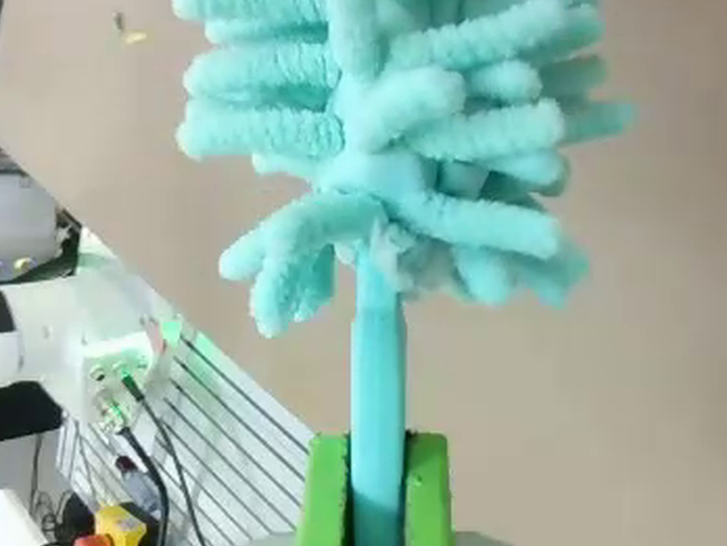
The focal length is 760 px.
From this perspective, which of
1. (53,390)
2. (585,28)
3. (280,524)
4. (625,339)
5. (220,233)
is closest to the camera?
(585,28)

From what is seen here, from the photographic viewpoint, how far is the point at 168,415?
0.853 m

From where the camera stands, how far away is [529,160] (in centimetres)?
11.6

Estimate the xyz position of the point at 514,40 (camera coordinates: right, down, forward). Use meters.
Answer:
(0.024, -0.036, 0.113)

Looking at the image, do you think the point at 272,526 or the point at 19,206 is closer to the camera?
the point at 272,526

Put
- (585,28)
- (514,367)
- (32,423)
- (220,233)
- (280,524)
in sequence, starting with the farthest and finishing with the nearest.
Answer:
(32,423), (280,524), (220,233), (514,367), (585,28)

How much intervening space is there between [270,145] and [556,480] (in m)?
0.321

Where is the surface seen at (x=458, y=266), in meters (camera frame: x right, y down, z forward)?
(0.016, -0.001, 0.127)

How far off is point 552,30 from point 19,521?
3.498 ft

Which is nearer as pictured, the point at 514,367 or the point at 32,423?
the point at 514,367

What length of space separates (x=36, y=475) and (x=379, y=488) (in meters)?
3.073

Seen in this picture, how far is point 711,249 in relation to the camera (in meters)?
0.329

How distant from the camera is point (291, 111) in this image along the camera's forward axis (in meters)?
0.126

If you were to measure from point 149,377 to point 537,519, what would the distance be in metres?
0.566

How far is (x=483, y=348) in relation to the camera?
0.417 m

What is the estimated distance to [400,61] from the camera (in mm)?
115

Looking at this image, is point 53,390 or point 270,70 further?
point 53,390

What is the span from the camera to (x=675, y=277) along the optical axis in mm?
342

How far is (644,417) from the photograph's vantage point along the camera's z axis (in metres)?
0.357

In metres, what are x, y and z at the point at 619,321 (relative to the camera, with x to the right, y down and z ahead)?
(0.128, 0.023, 0.363)

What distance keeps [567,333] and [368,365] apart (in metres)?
0.271

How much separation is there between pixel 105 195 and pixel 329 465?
23.14 inches

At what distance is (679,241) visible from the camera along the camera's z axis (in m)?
0.339
